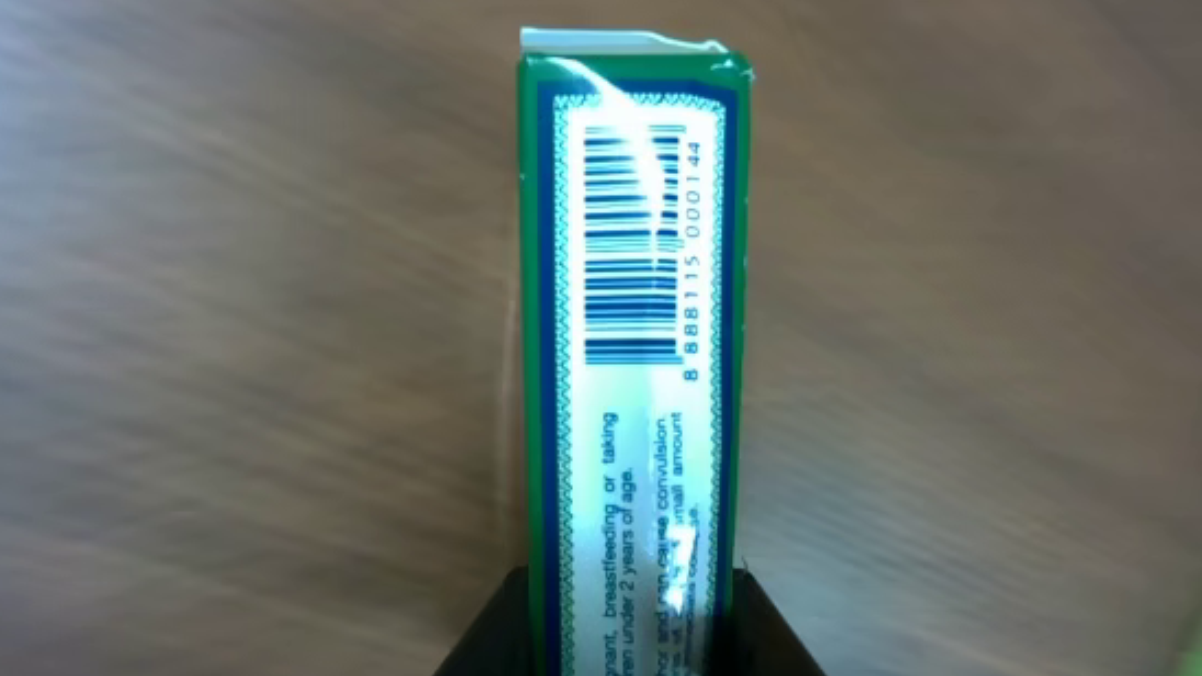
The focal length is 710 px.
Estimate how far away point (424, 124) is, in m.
0.107
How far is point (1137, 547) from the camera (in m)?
0.170
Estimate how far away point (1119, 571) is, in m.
0.167
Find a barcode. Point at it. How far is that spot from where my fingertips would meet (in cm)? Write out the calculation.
Where the fingertips would meet: at (634, 603), depth ≈ 9.5 cm
Barcode: at (630, 181), depth ≈ 6.8 cm
Ahead = object depth - fingertip depth = 6.8 - 9.5 = -2.7 cm
Right of the fingertips ≈ 0.0 cm
Down from the fingertips ≈ -5.0 cm
Distance = sqrt(ahead^2 + right^2 + down^2) = sqrt((-2.7)^2 + 0.0^2 + (-5.0)^2) = 5.7 cm
